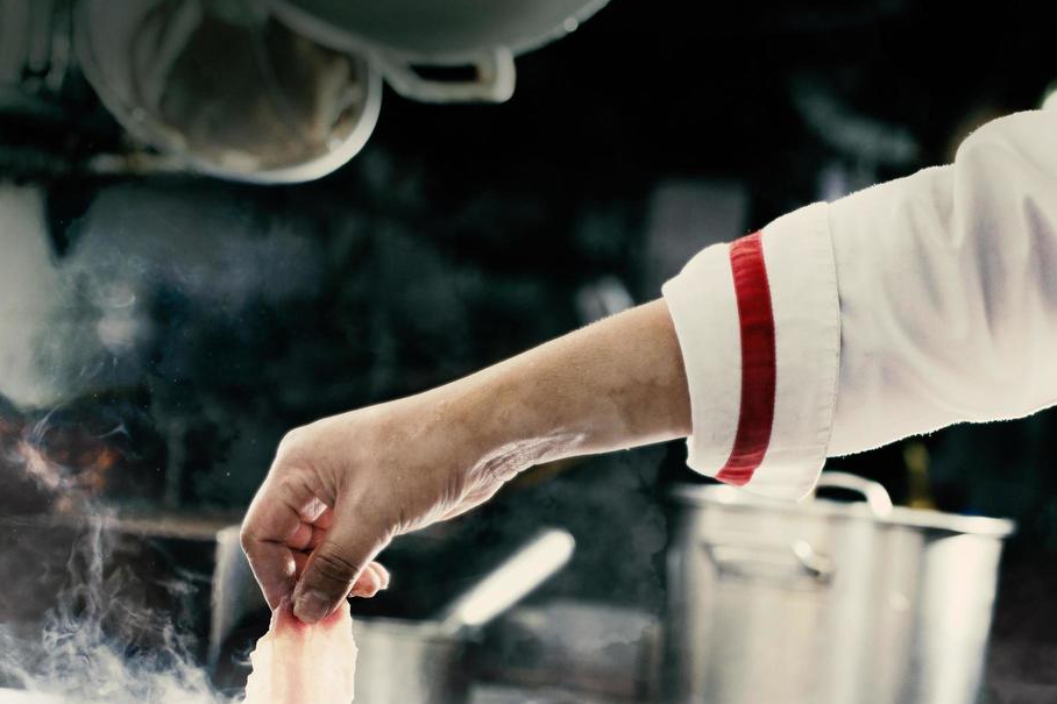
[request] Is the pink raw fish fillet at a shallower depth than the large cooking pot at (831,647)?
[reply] Yes
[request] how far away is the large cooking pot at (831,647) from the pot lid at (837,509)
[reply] Around 0.11 m.
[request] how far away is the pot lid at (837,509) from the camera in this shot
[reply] I'd estimate 1.33 m.
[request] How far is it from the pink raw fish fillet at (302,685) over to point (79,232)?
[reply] Just about 0.44 m.
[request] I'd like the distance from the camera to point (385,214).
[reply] The camera is 1.30 m from point (385,214).
